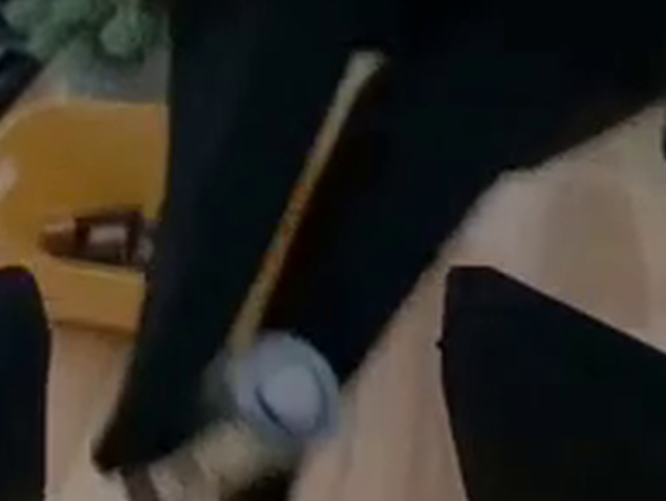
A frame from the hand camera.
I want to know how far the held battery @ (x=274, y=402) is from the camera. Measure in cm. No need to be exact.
The depth is 12 cm.

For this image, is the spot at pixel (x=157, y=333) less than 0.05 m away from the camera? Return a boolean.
false

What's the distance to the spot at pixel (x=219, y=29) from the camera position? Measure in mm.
134 mm from the camera.

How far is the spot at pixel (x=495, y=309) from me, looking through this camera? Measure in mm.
I'd say 98 mm.

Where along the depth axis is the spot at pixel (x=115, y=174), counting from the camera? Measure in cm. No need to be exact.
I'd say 52 cm.

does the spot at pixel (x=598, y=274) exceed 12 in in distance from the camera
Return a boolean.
true

